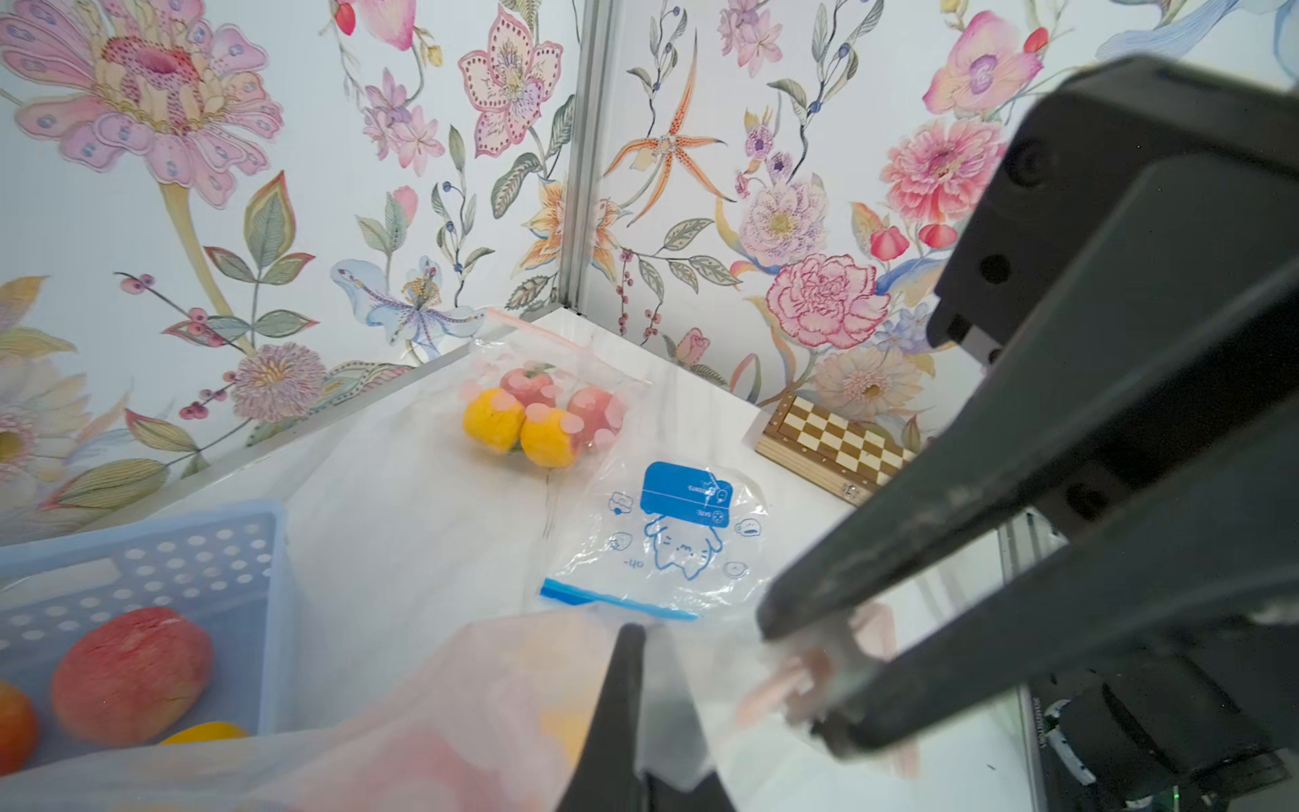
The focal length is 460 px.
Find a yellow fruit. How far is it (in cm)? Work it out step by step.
Position in the image: (494, 415)
Opposite edges: (471, 403), (520, 434)
Span in the image = √((520 − 471)² + (434 − 403)²) = 58 px
True span ≈ 5.8 cm
Distance from the camera = focal length × true span / span in the image = 460 × 5.8 / 58 = 46.0 cm
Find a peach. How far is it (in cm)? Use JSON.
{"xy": [132, 674], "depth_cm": 25.7}
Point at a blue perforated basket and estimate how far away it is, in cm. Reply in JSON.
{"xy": [200, 565], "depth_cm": 31.5}
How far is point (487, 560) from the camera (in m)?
0.410
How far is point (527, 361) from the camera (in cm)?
54.5
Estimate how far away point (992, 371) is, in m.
0.060
